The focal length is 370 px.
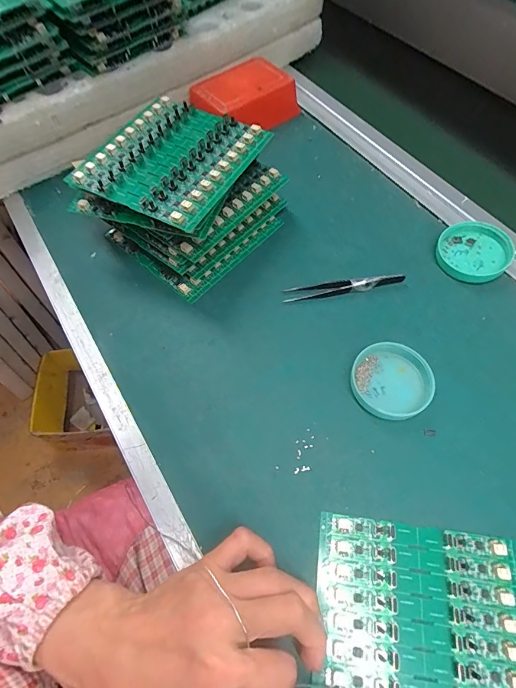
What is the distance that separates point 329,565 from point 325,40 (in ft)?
2.269

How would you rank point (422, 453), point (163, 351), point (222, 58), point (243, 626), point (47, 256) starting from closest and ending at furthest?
point (243, 626) < point (422, 453) < point (163, 351) < point (47, 256) < point (222, 58)

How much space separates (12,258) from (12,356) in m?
0.322

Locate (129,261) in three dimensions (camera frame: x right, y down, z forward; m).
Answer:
(-0.137, -0.087, 0.394)

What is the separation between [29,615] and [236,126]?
410 mm

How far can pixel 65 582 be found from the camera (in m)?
0.235

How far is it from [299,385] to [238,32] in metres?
0.487

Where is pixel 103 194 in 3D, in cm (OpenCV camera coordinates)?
(-13.3, -12.9, 31.9)

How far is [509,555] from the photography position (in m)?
0.253

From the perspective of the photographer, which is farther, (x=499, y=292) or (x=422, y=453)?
(x=499, y=292)

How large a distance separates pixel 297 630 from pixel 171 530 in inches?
4.16

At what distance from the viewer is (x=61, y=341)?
3.329 ft

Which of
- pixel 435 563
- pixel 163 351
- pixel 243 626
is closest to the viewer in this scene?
pixel 243 626

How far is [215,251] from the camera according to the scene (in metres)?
0.374

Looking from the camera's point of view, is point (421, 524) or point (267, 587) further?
point (421, 524)

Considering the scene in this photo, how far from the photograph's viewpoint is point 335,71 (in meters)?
0.602

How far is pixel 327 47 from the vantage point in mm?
574

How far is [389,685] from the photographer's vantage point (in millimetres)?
222

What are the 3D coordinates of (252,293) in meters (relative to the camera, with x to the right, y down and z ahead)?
(-0.005, -0.050, 0.366)

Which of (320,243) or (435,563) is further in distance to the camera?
(320,243)

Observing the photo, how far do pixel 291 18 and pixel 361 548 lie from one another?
25.94 inches

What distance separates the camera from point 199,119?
36.6 centimetres

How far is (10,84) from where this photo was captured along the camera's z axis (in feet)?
1.314
